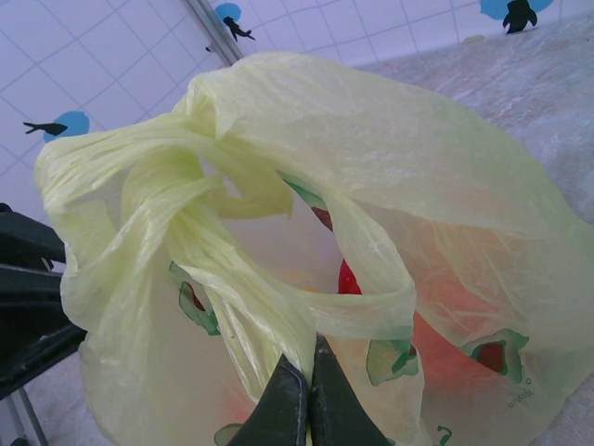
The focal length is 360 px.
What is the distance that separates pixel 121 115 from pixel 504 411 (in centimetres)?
73.7

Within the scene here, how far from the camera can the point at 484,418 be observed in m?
0.226

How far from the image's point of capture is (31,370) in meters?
0.151

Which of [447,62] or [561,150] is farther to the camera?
[447,62]

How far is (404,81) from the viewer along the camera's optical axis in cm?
53.9

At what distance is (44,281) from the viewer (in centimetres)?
14.4

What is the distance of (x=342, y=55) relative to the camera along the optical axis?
2.288 ft

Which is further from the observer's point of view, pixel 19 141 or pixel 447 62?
pixel 19 141

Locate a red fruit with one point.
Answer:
(348, 278)

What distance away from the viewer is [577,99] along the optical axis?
13.81 inches

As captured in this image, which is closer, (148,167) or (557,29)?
(148,167)

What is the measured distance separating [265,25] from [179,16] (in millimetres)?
185

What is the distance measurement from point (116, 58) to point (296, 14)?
1.138 feet

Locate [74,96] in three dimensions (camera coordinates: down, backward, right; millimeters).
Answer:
(-224, -631, -397)

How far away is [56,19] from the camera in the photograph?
1.971 ft

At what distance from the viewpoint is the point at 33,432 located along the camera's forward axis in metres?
0.440

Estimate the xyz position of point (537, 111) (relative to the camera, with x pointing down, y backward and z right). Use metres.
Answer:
(-0.115, -0.367, 0.242)

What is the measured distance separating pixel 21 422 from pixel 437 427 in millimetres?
518
